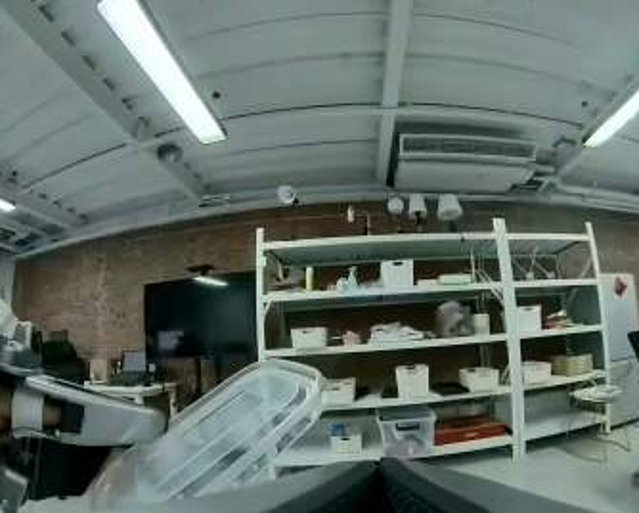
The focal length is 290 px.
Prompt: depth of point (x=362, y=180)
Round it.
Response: 3.1 m

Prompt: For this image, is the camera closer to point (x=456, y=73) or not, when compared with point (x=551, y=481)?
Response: no

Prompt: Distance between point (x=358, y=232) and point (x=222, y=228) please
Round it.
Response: 1.4 m

